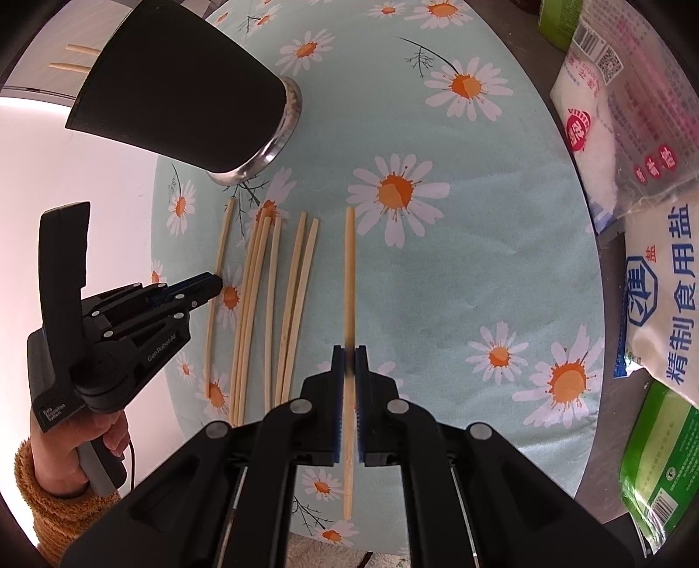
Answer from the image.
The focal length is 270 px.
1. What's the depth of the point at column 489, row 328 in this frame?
0.136 m.
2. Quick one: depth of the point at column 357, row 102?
0.162 m.
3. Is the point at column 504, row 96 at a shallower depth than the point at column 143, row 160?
Yes.
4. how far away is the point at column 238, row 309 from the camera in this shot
0.207 m.
